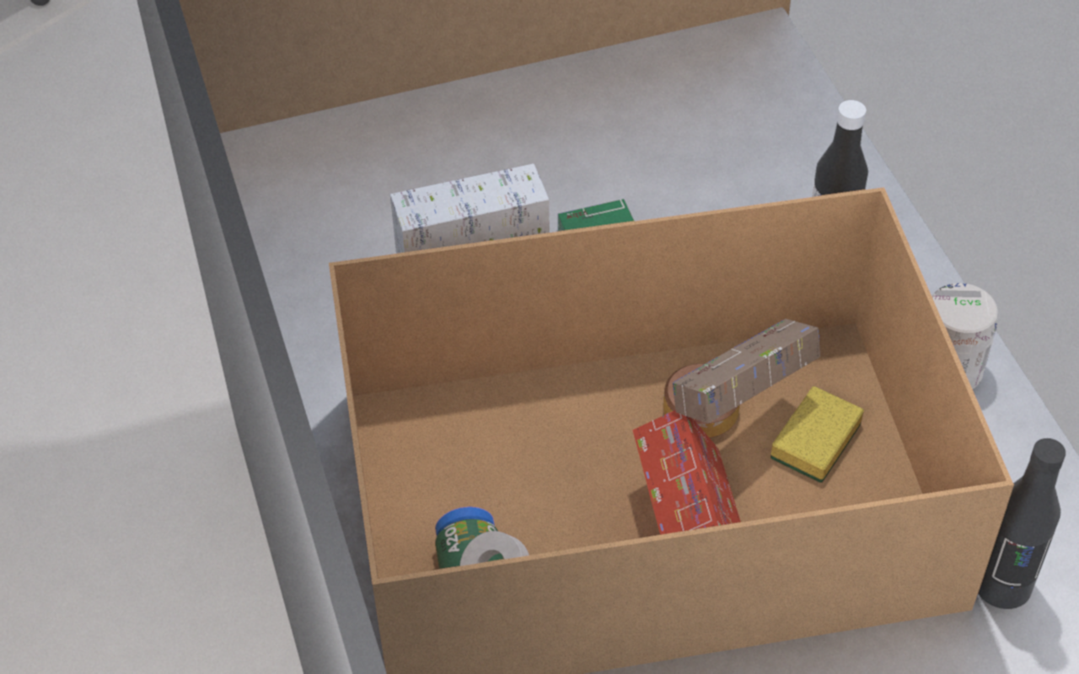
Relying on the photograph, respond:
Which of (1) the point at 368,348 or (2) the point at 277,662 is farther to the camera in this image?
(2) the point at 277,662

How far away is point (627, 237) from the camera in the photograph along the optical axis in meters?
1.870

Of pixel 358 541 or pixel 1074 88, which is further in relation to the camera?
pixel 1074 88

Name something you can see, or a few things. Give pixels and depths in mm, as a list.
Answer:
- sponge (817, 434): 1912 mm

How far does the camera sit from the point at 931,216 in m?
3.029

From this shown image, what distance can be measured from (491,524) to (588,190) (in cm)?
55.8

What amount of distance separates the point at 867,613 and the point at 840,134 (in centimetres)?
54.5

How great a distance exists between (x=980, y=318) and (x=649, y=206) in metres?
0.460

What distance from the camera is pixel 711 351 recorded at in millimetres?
2026

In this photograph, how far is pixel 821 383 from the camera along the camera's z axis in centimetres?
199.3

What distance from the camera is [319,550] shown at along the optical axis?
1.142 m

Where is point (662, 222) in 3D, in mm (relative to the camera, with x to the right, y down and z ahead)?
(130, -121, 1863)

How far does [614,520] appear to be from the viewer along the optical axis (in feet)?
6.150

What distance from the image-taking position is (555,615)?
166.4 cm

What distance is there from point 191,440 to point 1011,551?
1.422m

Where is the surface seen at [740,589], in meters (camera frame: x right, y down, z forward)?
(0.193, 0.243, 1.689)

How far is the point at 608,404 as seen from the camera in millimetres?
1976
